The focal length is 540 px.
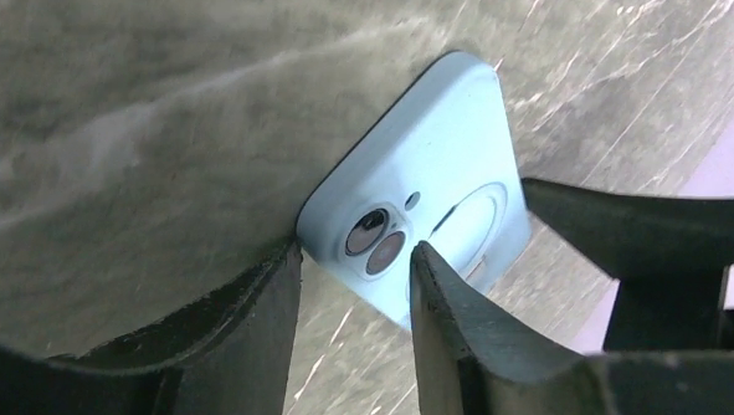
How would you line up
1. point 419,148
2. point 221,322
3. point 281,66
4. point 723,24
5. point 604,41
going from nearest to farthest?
point 221,322 < point 281,66 < point 419,148 < point 604,41 < point 723,24

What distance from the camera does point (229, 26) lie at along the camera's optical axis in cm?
9.8

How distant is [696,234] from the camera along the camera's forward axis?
20.5cm

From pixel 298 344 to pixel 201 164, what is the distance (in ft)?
0.31

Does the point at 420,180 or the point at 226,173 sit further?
the point at 420,180

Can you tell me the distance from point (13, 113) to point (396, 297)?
0.13m

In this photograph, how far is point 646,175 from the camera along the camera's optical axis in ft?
1.49

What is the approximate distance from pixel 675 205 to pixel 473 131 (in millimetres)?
103

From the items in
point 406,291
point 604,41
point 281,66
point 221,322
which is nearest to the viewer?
point 221,322

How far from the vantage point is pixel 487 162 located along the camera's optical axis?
0.18 metres

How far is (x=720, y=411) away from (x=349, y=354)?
200 millimetres

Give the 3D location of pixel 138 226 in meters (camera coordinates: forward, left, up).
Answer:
(0.111, 0.047, -0.004)

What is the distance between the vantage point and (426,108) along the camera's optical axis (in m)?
0.15

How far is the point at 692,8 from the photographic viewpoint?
284 mm

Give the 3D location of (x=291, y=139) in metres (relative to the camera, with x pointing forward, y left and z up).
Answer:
(0.127, 0.018, 0.016)

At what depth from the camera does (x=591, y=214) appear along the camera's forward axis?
224 millimetres

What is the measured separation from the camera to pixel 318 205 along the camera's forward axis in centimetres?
14.4

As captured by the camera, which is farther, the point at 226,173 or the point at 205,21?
the point at 226,173

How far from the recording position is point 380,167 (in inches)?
5.67

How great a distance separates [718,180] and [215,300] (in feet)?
2.43

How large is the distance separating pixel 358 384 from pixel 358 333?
4.4cm

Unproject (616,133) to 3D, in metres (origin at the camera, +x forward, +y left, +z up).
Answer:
(0.316, -0.150, 0.044)

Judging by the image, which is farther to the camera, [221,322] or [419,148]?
[419,148]
